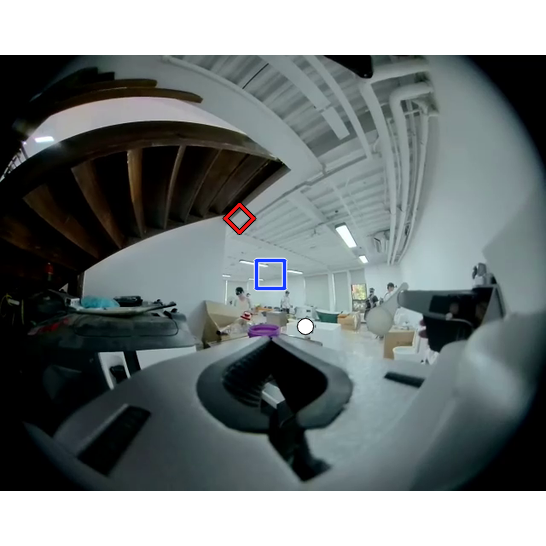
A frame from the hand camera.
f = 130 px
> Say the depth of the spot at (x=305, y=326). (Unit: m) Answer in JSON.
{"estimate_m": 3.26}
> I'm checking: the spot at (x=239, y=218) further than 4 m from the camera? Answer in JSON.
{"estimate": false}
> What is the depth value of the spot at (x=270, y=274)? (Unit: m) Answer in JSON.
{"estimate_m": 6.26}
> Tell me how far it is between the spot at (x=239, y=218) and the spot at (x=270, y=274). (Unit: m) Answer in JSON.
{"estimate_m": 4.49}
